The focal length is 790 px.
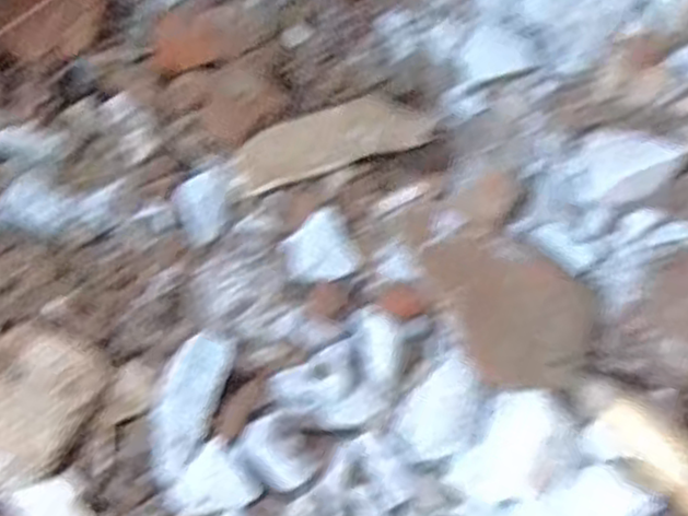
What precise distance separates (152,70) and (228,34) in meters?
0.065

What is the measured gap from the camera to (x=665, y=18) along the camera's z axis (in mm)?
658

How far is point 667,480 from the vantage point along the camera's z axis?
18.70 inches

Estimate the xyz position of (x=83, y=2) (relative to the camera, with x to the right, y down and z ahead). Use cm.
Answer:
(-21.2, -20.8, 65.1)

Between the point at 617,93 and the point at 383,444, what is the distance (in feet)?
1.143

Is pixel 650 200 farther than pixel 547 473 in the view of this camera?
Yes

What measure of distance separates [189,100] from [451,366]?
0.923 ft

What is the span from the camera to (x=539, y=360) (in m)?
0.553

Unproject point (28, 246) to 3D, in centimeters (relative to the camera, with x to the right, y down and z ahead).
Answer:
(-24.4, -0.9, 62.5)

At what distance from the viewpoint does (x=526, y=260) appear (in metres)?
0.564

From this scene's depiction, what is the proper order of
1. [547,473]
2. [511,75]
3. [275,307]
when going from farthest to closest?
[511,75]
[275,307]
[547,473]

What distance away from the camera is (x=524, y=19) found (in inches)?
26.21

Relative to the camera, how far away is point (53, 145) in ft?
2.136

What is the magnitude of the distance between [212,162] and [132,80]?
8.8 cm

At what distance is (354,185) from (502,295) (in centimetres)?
13.8

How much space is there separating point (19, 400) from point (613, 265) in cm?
43.2

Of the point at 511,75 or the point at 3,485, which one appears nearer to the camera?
the point at 3,485

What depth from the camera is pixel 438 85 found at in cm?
65.5

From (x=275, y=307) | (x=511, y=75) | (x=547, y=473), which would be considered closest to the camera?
(x=547, y=473)

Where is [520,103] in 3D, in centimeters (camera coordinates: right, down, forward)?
(14.6, -12.8, 64.8)

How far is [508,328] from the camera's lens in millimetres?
557

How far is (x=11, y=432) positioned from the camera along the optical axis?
542mm
